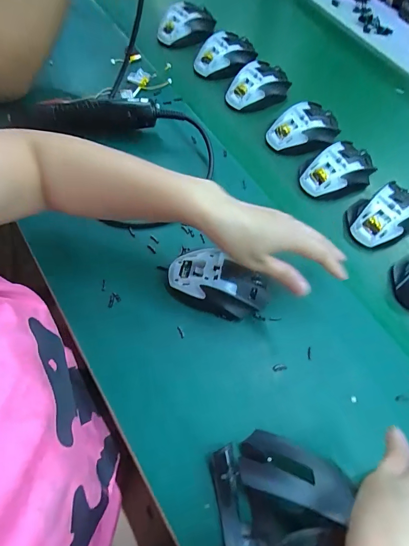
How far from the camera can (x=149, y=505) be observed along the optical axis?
38.0 cm

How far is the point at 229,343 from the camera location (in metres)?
0.366

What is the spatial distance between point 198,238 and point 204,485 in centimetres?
26.8

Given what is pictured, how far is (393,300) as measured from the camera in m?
0.413

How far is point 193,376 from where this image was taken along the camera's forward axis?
357 mm

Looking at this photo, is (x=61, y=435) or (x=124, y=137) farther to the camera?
(x=124, y=137)

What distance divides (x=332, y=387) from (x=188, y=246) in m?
0.230

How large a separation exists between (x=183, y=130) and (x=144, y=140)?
2.37 inches

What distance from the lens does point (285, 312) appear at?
378 mm

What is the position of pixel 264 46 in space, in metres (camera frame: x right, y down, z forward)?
(0.123, -0.463, 0.676)

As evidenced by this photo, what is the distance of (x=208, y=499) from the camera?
0.302 meters

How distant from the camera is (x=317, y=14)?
0.648 meters

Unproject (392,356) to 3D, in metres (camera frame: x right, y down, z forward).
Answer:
(0.211, 0.093, 0.370)

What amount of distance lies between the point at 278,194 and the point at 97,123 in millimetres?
273

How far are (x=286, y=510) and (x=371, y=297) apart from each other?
9.95 inches

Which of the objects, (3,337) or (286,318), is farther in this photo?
(286,318)

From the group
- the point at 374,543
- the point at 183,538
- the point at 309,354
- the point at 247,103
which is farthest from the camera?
the point at 247,103

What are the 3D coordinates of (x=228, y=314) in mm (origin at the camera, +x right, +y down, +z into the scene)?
(27, 46, 369)

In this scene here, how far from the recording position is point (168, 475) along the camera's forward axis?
315 millimetres

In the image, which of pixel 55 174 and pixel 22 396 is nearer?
pixel 22 396

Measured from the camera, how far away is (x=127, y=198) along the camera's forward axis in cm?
31.4

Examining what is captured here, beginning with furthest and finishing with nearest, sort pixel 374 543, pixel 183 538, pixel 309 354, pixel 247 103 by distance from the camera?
pixel 247 103
pixel 309 354
pixel 183 538
pixel 374 543

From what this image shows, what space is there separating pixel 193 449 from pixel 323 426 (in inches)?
5.19
